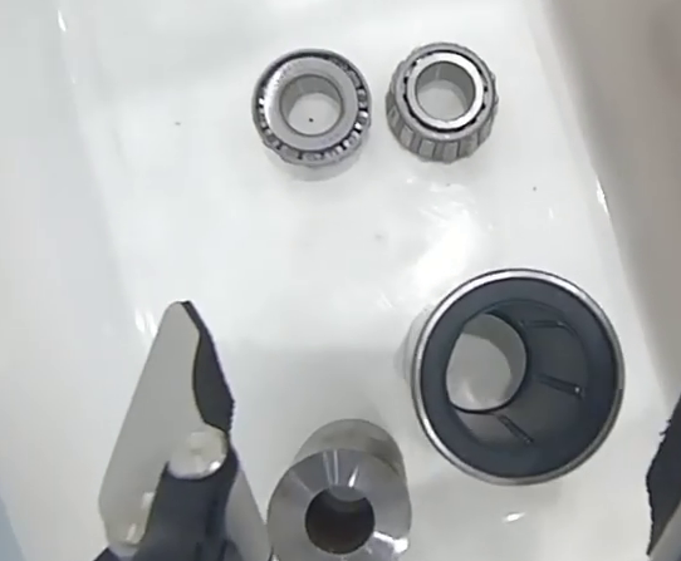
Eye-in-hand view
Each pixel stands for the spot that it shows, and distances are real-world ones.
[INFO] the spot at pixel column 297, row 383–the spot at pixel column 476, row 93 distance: 11.3 cm
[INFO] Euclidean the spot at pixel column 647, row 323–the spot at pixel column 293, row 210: 12.8 cm
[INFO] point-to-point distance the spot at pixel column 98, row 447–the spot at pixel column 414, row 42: 17.3 cm
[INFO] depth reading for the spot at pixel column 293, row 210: 21.2 cm
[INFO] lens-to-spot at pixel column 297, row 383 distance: 20.8 cm
